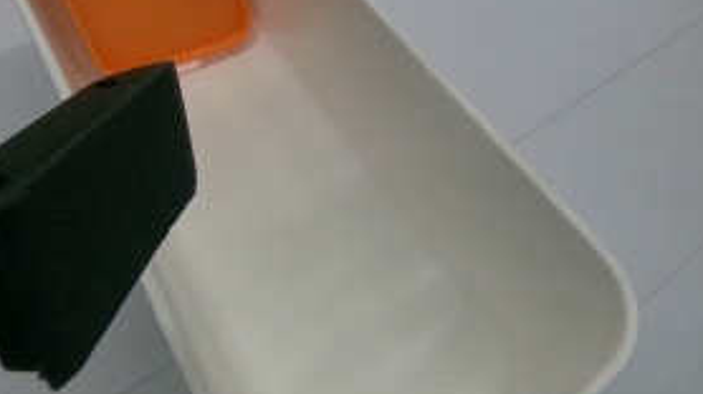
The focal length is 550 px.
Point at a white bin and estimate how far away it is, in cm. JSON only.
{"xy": [390, 296], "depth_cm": 21.8}
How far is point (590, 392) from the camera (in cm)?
11.9
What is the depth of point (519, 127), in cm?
27.9
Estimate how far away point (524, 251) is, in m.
0.167
